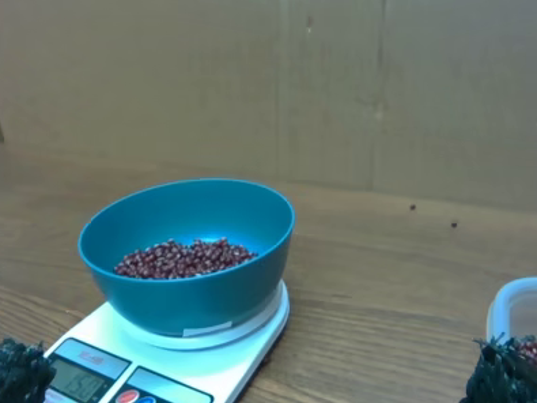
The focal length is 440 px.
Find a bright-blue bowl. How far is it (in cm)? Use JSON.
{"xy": [208, 208], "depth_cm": 42.9}
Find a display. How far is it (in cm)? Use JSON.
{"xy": [76, 383], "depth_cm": 31.7}
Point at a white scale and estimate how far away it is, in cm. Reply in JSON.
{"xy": [146, 388], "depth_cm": 30.6}
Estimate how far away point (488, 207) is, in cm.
57.8
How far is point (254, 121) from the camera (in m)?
0.686
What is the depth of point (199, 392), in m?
0.298
